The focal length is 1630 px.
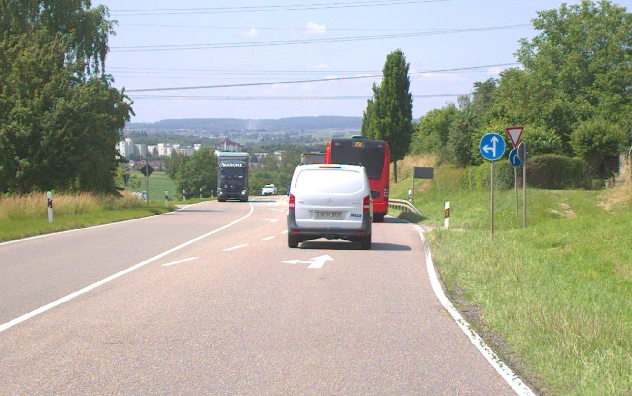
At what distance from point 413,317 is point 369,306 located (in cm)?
153

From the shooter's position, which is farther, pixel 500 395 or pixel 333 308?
pixel 333 308

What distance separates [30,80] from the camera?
74.0 metres

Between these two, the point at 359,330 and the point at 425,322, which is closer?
the point at 359,330

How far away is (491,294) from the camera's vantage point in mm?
21402

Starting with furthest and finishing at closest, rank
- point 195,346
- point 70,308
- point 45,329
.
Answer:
point 70,308
point 45,329
point 195,346

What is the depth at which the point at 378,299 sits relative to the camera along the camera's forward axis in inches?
810

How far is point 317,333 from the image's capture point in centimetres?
1610

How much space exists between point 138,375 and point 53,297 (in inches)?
326

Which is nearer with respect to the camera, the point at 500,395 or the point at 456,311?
the point at 500,395

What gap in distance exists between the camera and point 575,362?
12.7 m

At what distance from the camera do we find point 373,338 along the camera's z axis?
617 inches

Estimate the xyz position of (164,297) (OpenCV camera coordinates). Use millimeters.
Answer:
(-1932, 1247, 20787)

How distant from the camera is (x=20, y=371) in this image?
12.8m

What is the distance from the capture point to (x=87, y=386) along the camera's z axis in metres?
11.9

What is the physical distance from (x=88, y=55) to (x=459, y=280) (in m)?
51.6

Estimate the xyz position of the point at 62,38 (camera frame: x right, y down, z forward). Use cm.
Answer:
(-1161, -723, 7514)

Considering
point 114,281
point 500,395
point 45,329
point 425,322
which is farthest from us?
point 114,281

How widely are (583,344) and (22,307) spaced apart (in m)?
8.07

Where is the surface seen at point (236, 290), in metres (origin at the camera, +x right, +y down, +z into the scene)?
(-1.07, 1.24, 22.05)

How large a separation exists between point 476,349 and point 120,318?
4503 mm

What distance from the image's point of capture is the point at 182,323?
16.9m

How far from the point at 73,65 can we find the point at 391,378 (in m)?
63.8
